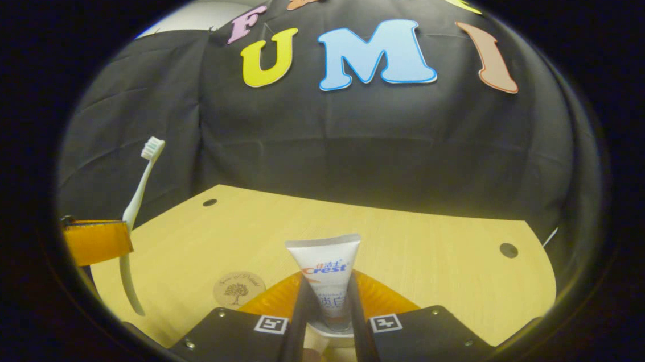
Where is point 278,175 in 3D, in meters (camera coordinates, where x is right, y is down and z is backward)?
(-0.164, -0.025, -0.674)

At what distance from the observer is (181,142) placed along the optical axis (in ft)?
2.682

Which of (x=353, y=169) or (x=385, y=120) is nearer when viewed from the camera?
(x=385, y=120)

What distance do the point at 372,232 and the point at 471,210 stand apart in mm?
325

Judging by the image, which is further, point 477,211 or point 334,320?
point 477,211

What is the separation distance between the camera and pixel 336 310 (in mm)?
114

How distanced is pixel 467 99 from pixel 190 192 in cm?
133.6

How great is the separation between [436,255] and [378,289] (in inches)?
8.46

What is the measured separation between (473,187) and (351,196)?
369mm

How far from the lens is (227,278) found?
23.0 cm

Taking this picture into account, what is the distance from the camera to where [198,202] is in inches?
21.65

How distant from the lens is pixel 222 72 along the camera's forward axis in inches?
28.34

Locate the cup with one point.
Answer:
(342,329)

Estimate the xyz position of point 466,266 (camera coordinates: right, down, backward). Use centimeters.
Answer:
(23.2, 15.2, -19.4)

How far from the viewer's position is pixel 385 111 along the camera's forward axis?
439 millimetres

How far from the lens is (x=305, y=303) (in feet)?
0.287

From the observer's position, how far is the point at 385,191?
498 mm

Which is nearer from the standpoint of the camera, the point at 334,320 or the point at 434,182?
the point at 334,320
